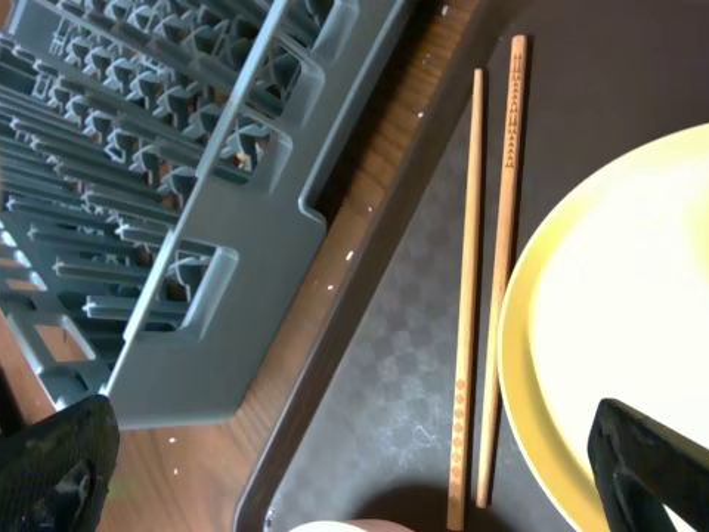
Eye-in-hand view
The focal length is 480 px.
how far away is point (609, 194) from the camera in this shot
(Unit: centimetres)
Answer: 21.2
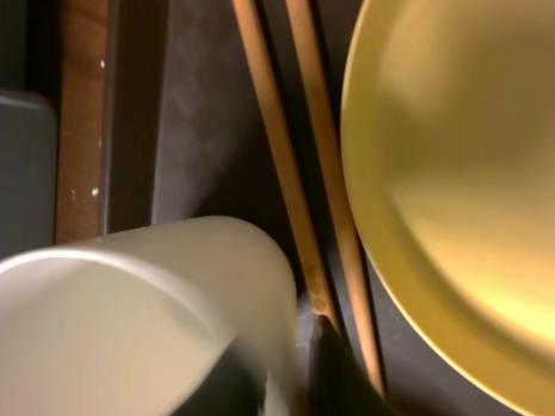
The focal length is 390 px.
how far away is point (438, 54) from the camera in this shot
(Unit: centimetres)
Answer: 11.7
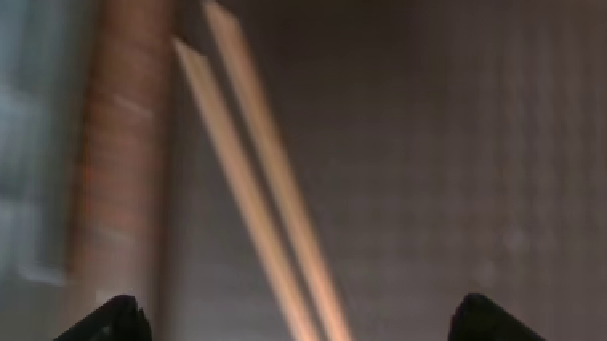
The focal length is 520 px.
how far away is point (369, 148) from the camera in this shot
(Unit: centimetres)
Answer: 28.1
